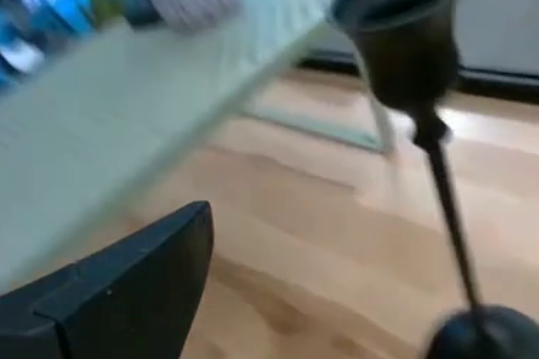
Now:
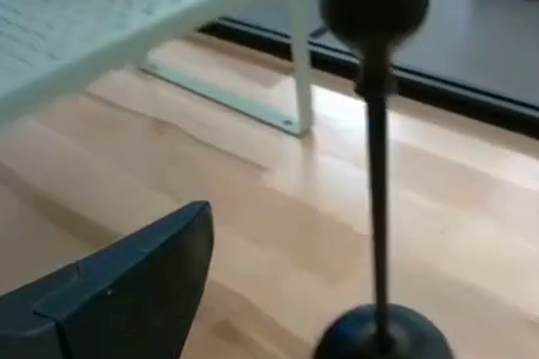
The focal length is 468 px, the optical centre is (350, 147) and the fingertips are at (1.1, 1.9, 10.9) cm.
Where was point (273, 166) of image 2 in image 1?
[363, 185]
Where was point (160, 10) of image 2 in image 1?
[242, 71]
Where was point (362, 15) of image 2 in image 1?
[405, 90]
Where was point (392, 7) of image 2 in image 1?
[429, 80]
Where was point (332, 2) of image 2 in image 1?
[379, 85]
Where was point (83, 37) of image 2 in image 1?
[185, 108]
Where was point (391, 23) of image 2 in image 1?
[430, 92]
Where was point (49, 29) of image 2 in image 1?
[157, 107]
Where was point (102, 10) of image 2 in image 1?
[194, 81]
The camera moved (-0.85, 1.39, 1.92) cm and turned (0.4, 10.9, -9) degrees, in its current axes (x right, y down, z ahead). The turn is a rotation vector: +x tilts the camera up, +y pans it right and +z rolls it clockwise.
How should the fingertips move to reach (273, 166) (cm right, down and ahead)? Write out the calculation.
Same point in image 1: (363, 185)
Lens distortion: small
Corrected for the turn = (363, 185) rotated by (-0.4, -10.9, 9) degrees = (267, 183)
Parallax in y = 183 - 166 = 17 px
Pixels from centre = 183 - 147 = 36 px
Depth = (focal length × move down - pixels from centre × move ahead) / parallax = (468 × 1.39 - 36 × 1.92) / 17 = (650.52 - 69.12) / 17 = 581.4 / 17 = 34.2 cm
Right of the camera = (x - centre x) × depth / focal length = (273 - 350) × 34.2 / 468 = -5.6 cm
Down from the camera = (y - centre y) × depth / focal length = (166 - 147) × 34.2 / 468 = 1.4 cm
From the fingertips = (right, down, depth) - fingertips = (-5.6, 1.4, 34.2) - (1.1, 1.9, 10.9) = (-6.7, -0.5, 23.3) cm
Is that point where the fingertips would close? no
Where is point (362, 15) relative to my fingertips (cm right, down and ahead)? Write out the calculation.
Same point in image 1: (405, 90)
Lens distortion: small
Corrected for the turn = (405, 90) rotated by (-0.4, -10.9, 9) degrees = (324, 96)
Parallax in y = 96 - 15 = 81 px
Pixels from centre = 96 - 147 = -51 px
Depth = (focal length × move down - pixels from centre × move ahead) / parallax = (468 × 1.39 - (-51) × 1.92) / 81 = (650.52 - (-97.92)) / 81 = 748.44 / 81 = 9.2 cm
Right of the camera = (x - centre x) × depth / focal length = (362 - 350) × 9.2 / 468 = 0.2 cm
Down from the camera = (y - centre y) × depth / focal length = (15 - 147) × 9.2 / 468 = -2.6 cm
From the fingertips = (right, down, depth) - fingertips = (0.2, -2.6, 9.2) - (1.1, 1.9, 10.9) = (-0.9, -4.5, -1.7) cm
Is that point where the fingertips would close? no
